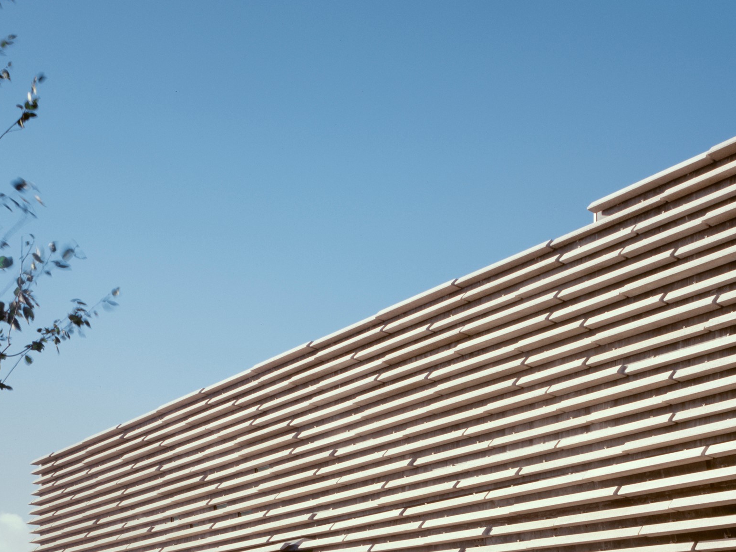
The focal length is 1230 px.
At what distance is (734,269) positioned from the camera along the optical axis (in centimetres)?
2046

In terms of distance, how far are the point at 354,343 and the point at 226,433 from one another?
275 inches

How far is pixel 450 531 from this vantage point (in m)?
26.1

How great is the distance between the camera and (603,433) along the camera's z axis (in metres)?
22.7

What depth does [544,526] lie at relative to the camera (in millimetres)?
23517

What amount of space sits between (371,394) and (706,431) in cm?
1245

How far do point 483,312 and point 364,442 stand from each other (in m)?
5.34

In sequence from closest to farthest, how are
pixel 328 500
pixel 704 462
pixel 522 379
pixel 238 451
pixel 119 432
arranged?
pixel 704 462 → pixel 522 379 → pixel 328 500 → pixel 238 451 → pixel 119 432

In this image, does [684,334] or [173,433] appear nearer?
[684,334]

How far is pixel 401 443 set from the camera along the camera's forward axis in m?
29.3

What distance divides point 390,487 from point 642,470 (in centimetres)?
887

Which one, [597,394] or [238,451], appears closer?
[597,394]

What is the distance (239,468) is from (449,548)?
11638mm

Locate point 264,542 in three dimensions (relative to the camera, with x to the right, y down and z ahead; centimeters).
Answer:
(-266, 702, 3295)

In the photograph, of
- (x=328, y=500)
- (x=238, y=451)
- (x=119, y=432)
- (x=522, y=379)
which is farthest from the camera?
(x=119, y=432)

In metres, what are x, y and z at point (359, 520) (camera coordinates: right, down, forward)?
(-0.16, 5.86, 29.65)

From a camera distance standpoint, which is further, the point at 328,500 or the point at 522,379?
the point at 328,500

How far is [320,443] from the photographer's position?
32.7m

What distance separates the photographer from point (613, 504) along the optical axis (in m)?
22.1

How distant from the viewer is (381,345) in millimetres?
31549

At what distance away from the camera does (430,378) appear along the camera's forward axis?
95.0 ft

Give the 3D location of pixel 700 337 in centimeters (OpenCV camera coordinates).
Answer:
(581, 108, 2093)

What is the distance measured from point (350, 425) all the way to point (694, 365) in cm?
1274
